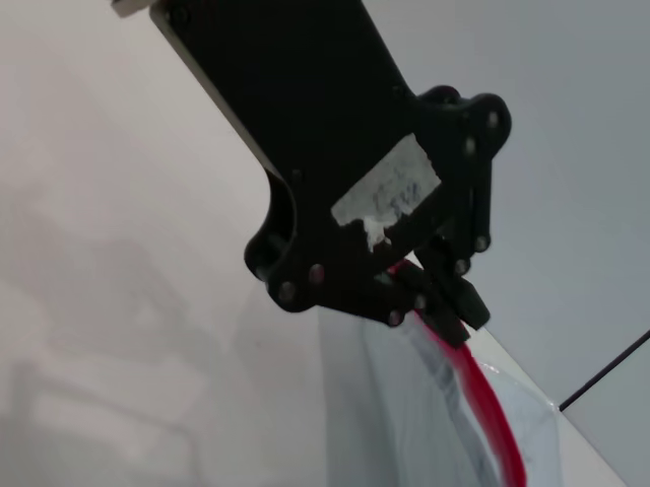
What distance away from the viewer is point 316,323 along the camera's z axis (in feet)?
1.320

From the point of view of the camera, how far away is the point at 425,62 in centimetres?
50.2

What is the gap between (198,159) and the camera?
1.559ft

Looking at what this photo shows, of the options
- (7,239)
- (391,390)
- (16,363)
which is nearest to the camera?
(16,363)

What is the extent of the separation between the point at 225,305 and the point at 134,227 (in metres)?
0.077

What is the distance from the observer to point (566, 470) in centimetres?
41.7

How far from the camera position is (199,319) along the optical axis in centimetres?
35.7

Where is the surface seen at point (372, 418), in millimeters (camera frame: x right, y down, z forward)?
(24, 103, 365)

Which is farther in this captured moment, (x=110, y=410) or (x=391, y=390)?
(x=391, y=390)

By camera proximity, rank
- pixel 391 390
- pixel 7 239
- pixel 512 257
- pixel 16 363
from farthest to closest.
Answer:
pixel 512 257 > pixel 391 390 > pixel 7 239 > pixel 16 363

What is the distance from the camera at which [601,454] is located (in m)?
0.447

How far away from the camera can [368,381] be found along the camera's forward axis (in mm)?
385

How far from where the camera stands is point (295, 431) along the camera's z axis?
331 millimetres

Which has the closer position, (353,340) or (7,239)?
(7,239)

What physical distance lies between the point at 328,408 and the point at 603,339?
209 millimetres

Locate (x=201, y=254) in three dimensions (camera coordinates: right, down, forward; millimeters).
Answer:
(-84, 6, 399)

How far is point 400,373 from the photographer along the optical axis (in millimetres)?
399

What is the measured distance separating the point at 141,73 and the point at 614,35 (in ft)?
1.204

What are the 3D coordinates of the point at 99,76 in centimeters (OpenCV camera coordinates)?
(-18.5, -13.4, 49.3)

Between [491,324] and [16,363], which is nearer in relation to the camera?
[16,363]

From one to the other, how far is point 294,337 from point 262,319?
23 mm

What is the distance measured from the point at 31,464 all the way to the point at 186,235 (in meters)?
0.179

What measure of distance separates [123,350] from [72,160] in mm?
153
